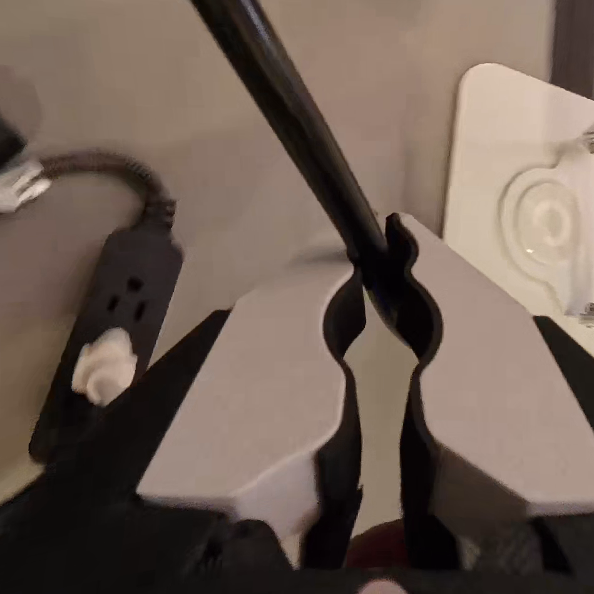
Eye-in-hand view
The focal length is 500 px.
Q1. What's the depth to the spot at pixel 283,121?
A1. It's roughly 9.0 centimetres from the lens.

Q2. Depth reading at the spot at pixel 393,172?
A2. Close to 33.3 centimetres.

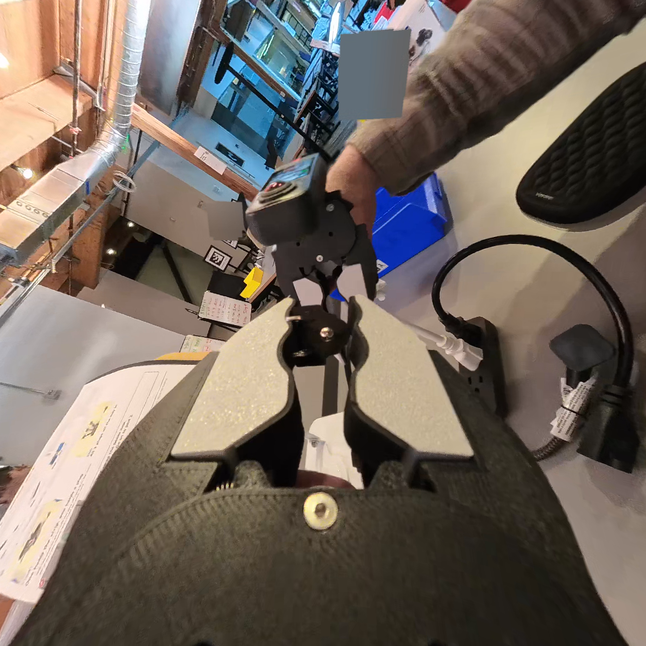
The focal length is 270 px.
Q3. What's the depth to the spot at pixel 193,385?
A3. It's roughly 7.9 centimetres from the lens.

Q4. Depth reading at the spot at pixel 6,601?
A4. Close to 151.2 centimetres.

